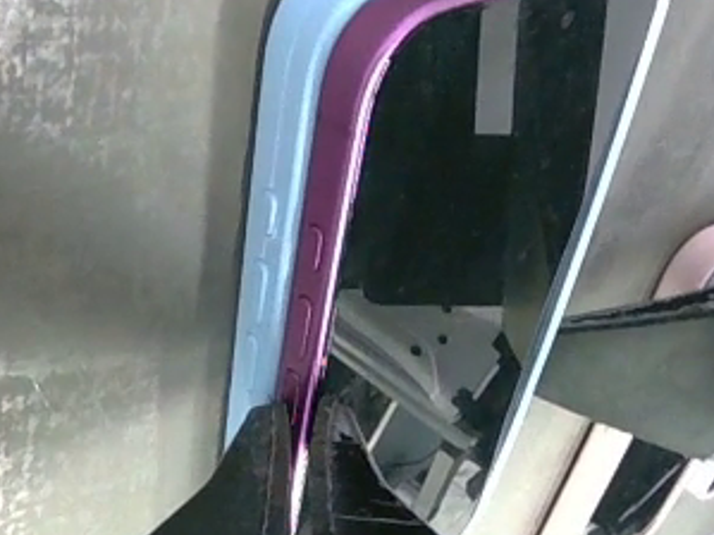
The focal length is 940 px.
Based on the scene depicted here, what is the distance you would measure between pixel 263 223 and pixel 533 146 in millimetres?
49

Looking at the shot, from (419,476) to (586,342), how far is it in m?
0.051

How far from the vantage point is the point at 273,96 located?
12.3 cm

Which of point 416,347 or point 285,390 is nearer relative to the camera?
point 285,390

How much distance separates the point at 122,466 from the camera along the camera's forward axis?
15.1 cm

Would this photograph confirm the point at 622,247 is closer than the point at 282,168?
No

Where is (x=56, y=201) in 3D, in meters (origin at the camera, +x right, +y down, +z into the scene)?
(-0.037, -0.008, 0.114)

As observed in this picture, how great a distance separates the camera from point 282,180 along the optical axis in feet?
0.409

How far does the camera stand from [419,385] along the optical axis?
6.70 inches

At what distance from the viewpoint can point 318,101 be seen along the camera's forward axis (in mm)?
118

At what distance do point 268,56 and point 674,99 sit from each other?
0.117 metres

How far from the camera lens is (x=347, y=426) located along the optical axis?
0.132 metres

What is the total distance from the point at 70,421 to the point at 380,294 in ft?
0.168

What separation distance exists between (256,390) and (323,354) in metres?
0.016

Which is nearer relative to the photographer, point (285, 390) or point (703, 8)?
point (285, 390)

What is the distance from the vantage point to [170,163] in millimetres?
123

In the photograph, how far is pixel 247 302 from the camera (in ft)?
0.467

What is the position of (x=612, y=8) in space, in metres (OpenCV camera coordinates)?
(0.038, -0.039, 0.145)

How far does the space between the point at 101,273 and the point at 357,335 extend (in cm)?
4.2

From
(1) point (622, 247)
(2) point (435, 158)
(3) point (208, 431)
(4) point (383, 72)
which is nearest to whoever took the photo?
(4) point (383, 72)

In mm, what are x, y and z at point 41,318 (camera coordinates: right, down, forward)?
(-42, 7, 122)

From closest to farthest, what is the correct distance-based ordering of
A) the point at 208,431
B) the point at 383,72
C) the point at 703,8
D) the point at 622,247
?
1. the point at 383,72
2. the point at 208,431
3. the point at 703,8
4. the point at 622,247

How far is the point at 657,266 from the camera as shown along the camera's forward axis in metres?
0.254
